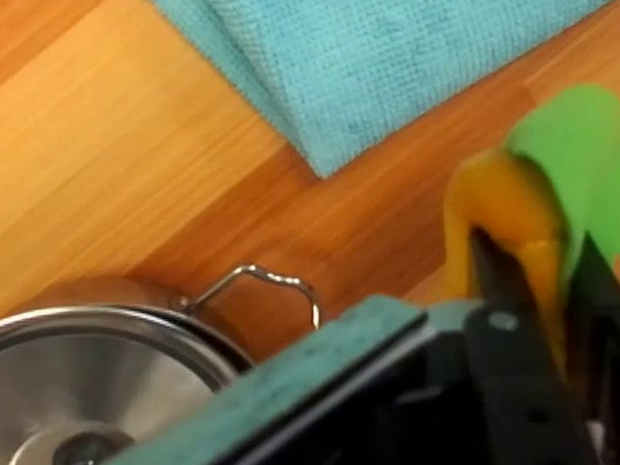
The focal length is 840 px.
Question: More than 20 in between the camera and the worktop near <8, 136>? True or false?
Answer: false

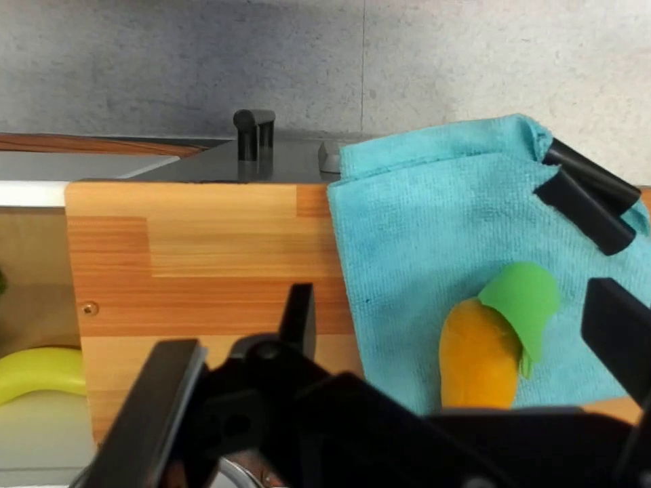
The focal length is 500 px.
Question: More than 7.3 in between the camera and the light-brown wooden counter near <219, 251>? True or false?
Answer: true

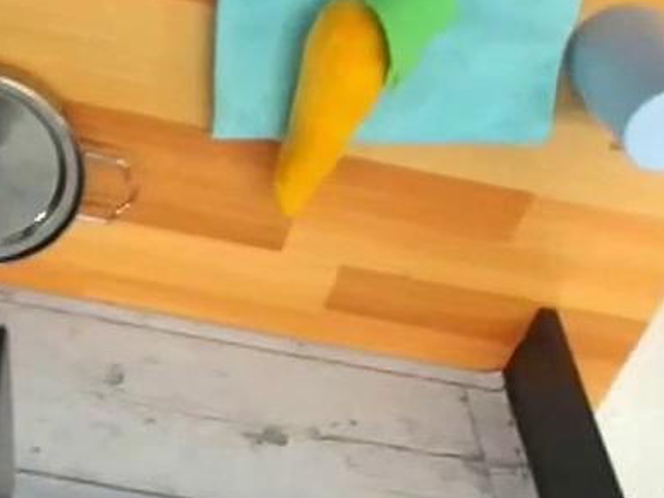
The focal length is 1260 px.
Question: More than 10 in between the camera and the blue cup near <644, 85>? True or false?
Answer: true

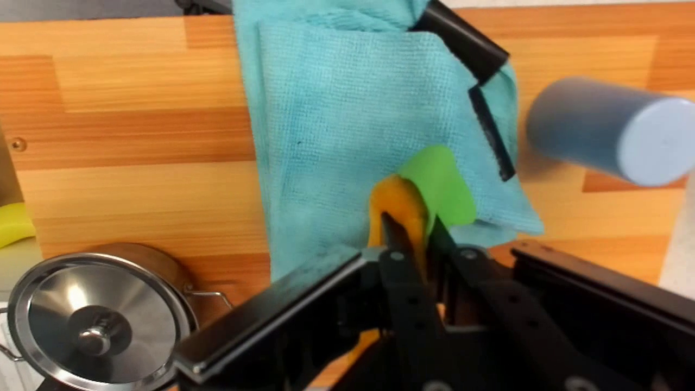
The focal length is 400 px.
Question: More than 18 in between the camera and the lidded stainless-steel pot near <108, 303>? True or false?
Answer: false

